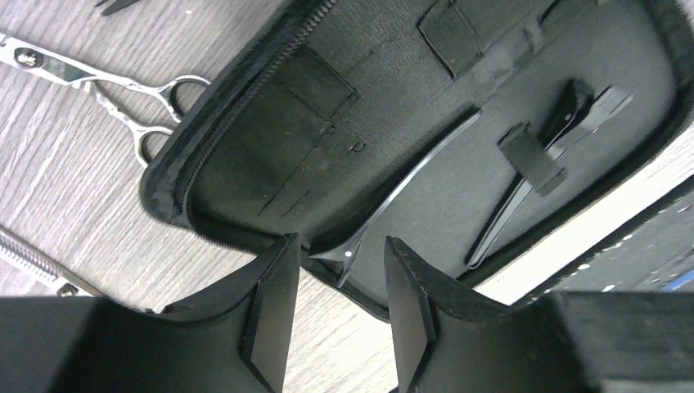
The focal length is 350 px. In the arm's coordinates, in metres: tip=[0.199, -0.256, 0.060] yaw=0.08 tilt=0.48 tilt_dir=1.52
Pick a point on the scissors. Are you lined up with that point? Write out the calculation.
Scissors: pixel (22, 55)
Where the gripper would land: (335, 205)
Gap right in the image ≈ -0.136 m
Gap up in the image ≈ 0.072 m
Image right, in the arm's axes = (cos(yaw), sin(yaw)) = (cos(0.08), sin(0.08)) = (0.997, 0.080)
Image up, in the arm's axes = (-sin(yaw), cos(yaw)) = (-0.080, 0.997)
Move = gap right * image right + gap up * image up = -0.136 * (0.997, 0.080) + 0.072 * (-0.080, 0.997) = (-0.141, 0.061) m
Goal = tip + move = (0.199, -0.256) + (-0.141, 0.061) = (0.058, -0.195) m
Distance to move = sqrt((-0.141)^2 + 0.061^2) = 0.154 m
Lined up (within 0.02 m)? 0.154 >= 0.02, so no
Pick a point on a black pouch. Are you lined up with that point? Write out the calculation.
Black pouch: pixel (430, 122)
Where the gripper would land: (335, 205)
Gap right in the image ≈ 0.045 m
Gap up in the image ≈ 0.041 m
Image right, in the arm's axes = (cos(yaw), sin(yaw)) = (cos(0.08), sin(0.08)) = (0.997, 0.080)
Image up, in the arm's axes = (-sin(yaw), cos(yaw)) = (-0.080, 0.997)
Move = gap right * image right + gap up * image up = 0.045 * (0.997, 0.080) + 0.041 * (-0.080, 0.997) = (0.042, 0.044) m
Goal = tip + move = (0.199, -0.256) + (0.042, 0.044) = (0.241, -0.212) m
Distance to move = sqrt(0.042^2 + 0.044^2) = 0.061 m
Lined up (within 0.02 m)? 0.061 >= 0.02, so no
